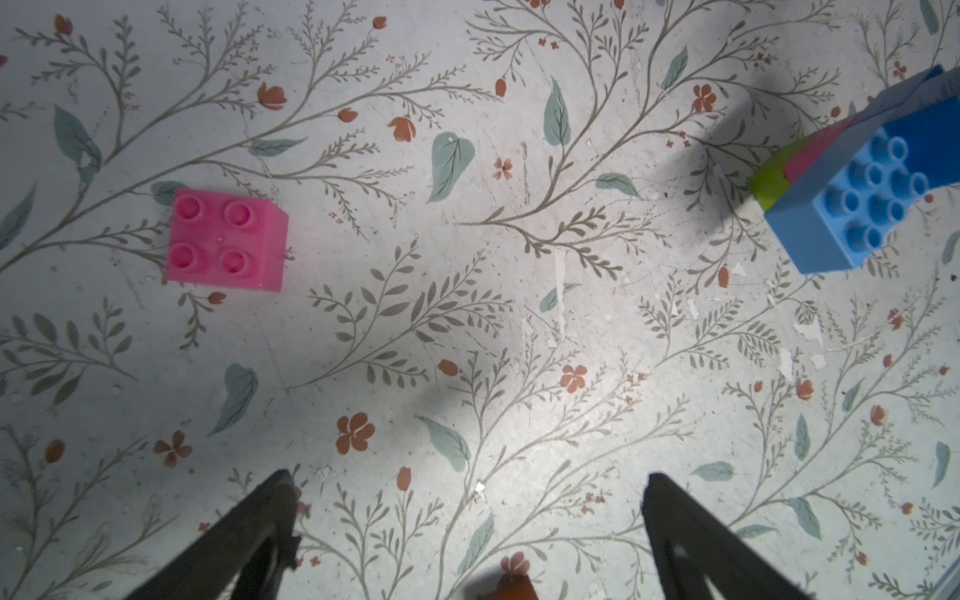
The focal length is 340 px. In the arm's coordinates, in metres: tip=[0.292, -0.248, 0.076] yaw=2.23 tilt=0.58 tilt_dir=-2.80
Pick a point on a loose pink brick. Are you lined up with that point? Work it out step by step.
Loose pink brick: pixel (226, 238)
Going straight down, the gripper lands at: (454, 429)
Gap right in the image ~ -0.087 m
Gap up in the image ~ 0.074 m
Image right, in the arm's axes = (cos(yaw), sin(yaw)) = (cos(2.23), sin(2.23)) = (-0.612, 0.790)
Image up, in the arm's axes = (-sin(yaw), cos(yaw)) = (-0.790, -0.612)
Move = gap right * image right + gap up * image up = -0.087 * (-0.612, 0.790) + 0.074 * (-0.790, -0.612) = (-0.005, -0.114) m
New position = tip + move = (0.292, -0.248) + (-0.005, -0.114) = (0.287, -0.362) m
Length of the move = sqrt((-0.005)**2 + (-0.114)**2) = 0.114 m
Lined up (within 0.02 m)? 0.114 >= 0.02, so no
